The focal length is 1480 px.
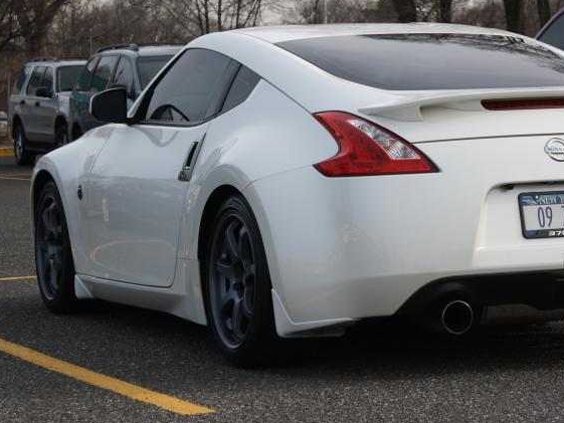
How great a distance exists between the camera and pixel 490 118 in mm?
5610

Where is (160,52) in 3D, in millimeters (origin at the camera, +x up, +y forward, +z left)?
(2068, 19336, 1583)

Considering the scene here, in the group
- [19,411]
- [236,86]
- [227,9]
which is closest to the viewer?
[19,411]

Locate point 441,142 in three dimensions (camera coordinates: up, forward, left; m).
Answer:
(0.26, 5.50, -0.59)

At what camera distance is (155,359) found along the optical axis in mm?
6334

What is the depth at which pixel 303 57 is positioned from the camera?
616 cm

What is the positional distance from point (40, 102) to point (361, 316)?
20.0m

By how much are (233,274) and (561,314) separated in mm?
1319

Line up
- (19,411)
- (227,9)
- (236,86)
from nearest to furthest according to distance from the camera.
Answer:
(19,411), (236,86), (227,9)

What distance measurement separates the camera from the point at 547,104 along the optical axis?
5.74 m

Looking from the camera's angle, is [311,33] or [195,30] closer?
[311,33]

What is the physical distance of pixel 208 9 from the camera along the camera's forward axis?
69234 millimetres

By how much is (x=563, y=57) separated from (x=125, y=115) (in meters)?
2.16

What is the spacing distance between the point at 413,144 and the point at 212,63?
1.55 m

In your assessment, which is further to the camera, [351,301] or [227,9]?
[227,9]

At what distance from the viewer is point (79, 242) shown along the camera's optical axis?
755 centimetres

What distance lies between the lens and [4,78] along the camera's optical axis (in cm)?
4921

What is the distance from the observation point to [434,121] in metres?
5.57

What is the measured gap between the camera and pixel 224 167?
593cm

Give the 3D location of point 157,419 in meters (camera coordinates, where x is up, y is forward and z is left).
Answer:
(-0.70, 5.05, 0.42)

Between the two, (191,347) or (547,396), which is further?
(191,347)

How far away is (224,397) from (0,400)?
0.82 metres

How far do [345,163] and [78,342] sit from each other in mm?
2037
